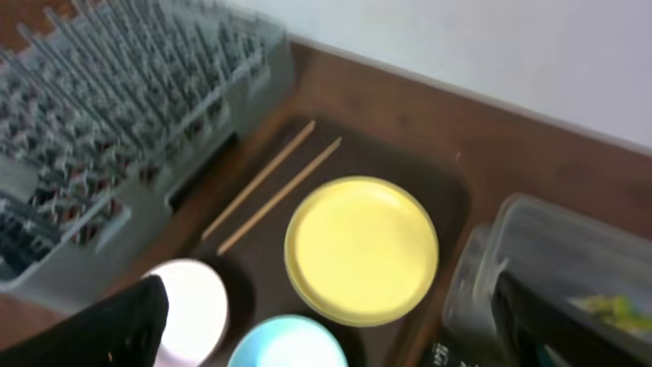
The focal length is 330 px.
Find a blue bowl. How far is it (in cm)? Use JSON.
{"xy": [288, 342], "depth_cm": 35.1}
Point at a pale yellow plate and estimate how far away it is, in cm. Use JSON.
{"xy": [361, 239], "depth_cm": 42.7}
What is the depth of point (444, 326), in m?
0.369
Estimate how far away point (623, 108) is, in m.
0.433
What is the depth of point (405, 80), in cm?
58.1
